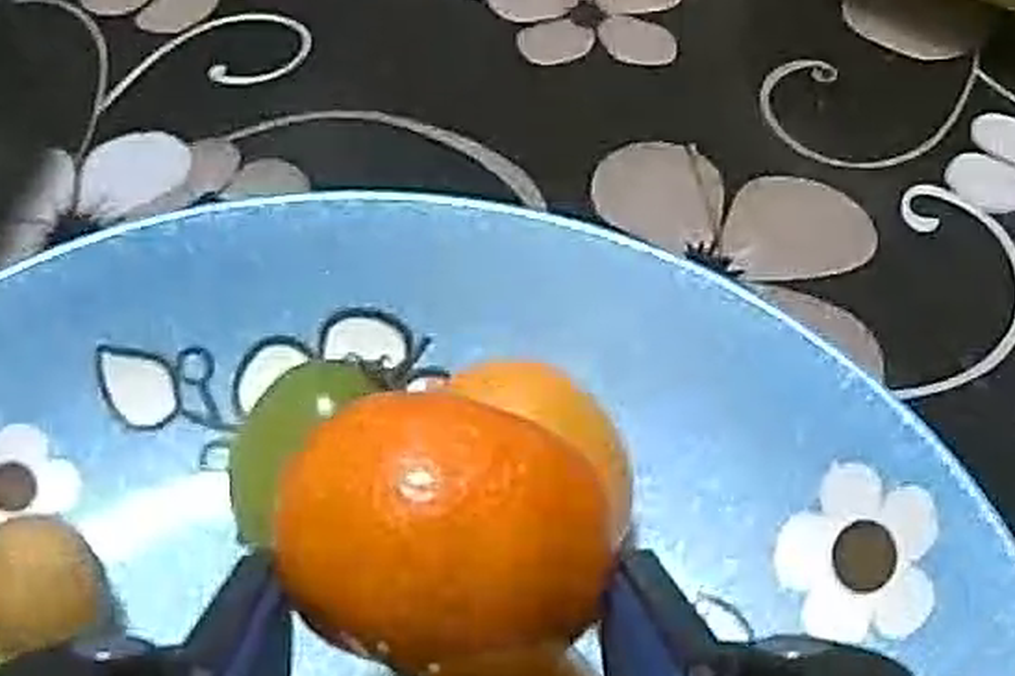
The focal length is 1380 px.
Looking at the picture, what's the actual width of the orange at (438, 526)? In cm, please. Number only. 3.4
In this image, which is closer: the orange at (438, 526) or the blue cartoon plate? orange
